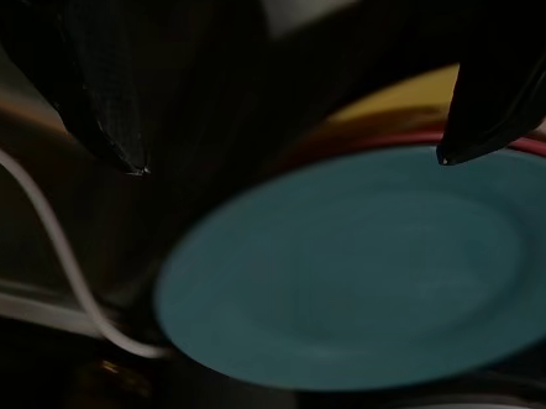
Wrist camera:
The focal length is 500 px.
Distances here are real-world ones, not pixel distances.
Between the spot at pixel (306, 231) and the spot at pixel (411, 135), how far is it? 61mm
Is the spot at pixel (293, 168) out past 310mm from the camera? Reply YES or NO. NO
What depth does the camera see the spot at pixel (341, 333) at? 264mm
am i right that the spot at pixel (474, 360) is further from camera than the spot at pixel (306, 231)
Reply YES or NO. YES
